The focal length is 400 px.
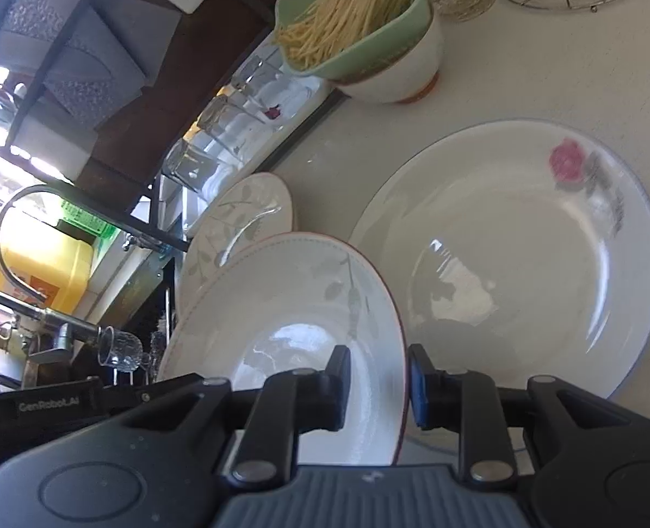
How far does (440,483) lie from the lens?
5.2 cm

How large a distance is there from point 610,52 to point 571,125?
8.2 cm

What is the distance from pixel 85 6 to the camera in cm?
26.6

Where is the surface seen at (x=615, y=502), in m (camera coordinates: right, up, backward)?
(0.041, -0.036, -0.039)

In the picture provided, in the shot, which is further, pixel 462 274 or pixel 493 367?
pixel 462 274

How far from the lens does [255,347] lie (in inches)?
7.84

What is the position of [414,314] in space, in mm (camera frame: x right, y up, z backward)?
(58, -33, -254)

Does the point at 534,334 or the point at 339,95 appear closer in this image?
the point at 534,334

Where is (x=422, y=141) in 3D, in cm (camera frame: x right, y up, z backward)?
(7.9, 10.2, -31.4)

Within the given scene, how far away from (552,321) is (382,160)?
0.671ft

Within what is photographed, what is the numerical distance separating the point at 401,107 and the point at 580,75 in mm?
167

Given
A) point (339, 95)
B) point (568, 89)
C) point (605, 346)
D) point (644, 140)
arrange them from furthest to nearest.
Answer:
point (339, 95) > point (568, 89) > point (644, 140) > point (605, 346)

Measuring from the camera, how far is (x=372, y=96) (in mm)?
314

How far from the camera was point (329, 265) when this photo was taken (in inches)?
6.76

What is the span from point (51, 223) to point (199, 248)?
52.8 centimetres

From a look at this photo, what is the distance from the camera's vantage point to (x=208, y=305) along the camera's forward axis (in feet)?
0.685

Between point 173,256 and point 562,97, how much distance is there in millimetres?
525

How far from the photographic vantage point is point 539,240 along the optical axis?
0.212m

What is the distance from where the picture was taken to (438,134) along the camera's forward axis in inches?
11.99

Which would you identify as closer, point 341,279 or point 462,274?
point 341,279

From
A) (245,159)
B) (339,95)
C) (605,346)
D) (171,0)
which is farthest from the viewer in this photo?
(245,159)

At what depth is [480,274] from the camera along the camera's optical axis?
0.233 m

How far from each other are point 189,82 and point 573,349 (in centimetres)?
46.8
